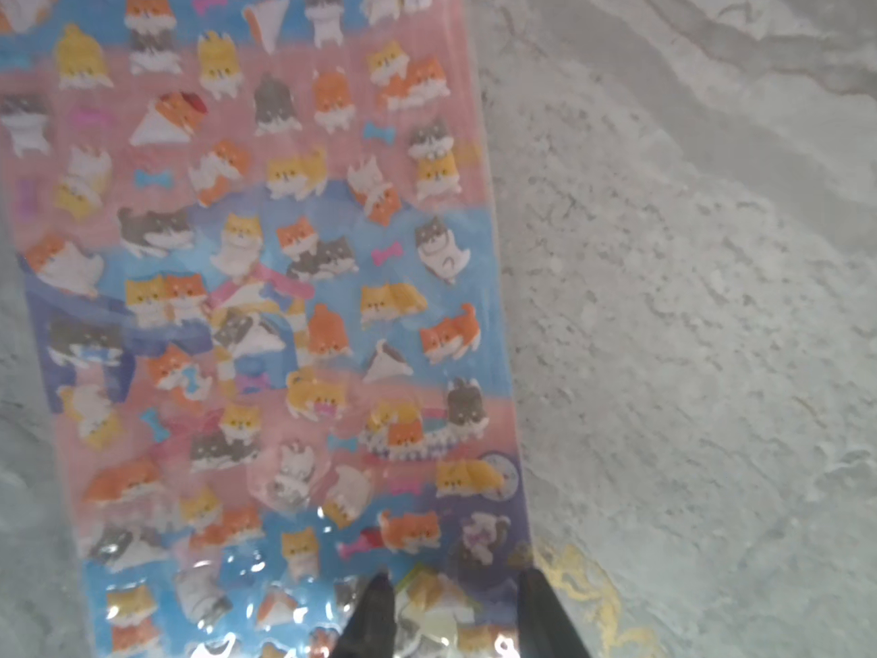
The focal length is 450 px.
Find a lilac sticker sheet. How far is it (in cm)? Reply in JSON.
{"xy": [241, 158], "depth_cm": 9.4}
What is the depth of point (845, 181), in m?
0.10
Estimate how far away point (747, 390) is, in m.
0.11
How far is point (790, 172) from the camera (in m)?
0.10
